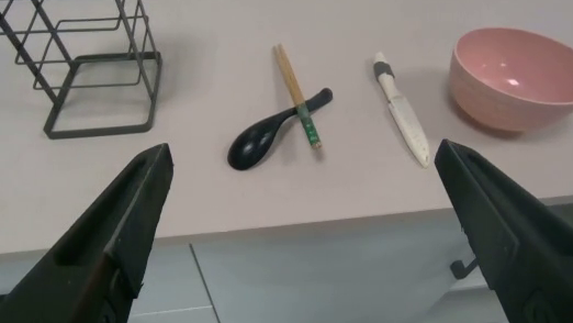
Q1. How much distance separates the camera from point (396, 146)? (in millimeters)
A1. About 408mm

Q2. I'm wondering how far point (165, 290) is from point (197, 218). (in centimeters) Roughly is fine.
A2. About 17cm

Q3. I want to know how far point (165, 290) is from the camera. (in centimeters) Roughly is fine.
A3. About 44cm

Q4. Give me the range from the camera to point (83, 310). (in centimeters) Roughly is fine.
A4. About 7cm

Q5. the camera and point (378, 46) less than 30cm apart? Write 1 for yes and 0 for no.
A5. 0

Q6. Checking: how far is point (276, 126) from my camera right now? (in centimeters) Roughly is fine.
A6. About 38cm

